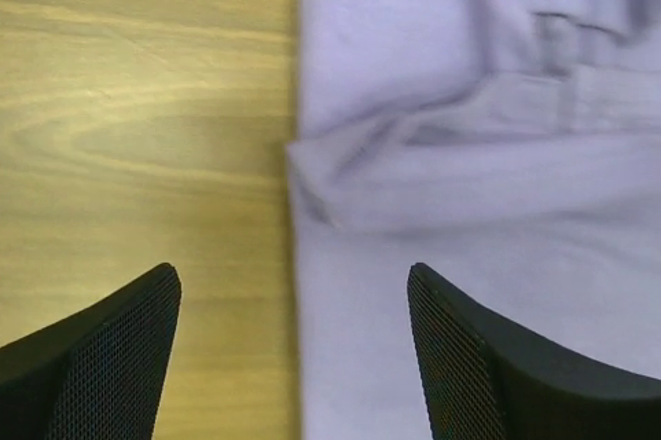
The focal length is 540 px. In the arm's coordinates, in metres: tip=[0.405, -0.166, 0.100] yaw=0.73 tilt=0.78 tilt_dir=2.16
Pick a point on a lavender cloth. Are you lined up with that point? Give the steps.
Lavender cloth: at (524, 83)
Where the gripper would land if lowered straight down: (272, 225)
Gap right in the picture: about 0.109 m
Gap up in the picture: about 0.061 m
Picture right, in the arm's axes = (cos(yaw), sin(yaw)) = (cos(0.73), sin(0.73)) = (0.745, 0.667)
Picture up, in the arm's axes = (-sin(yaw), cos(yaw)) = (-0.667, 0.745)
Move = gap right * picture right + gap up * picture up = 0.109 * (0.745, 0.667) + 0.061 * (-0.667, 0.745) = (0.041, 0.118) m
Goal = tip + move = (0.405, -0.166) + (0.041, 0.118) = (0.446, -0.048) m
Length of the move = sqrt(0.041^2 + 0.118^2) = 0.125 m
Lined up (within 0.02 m)? 0.125 >= 0.02, so no
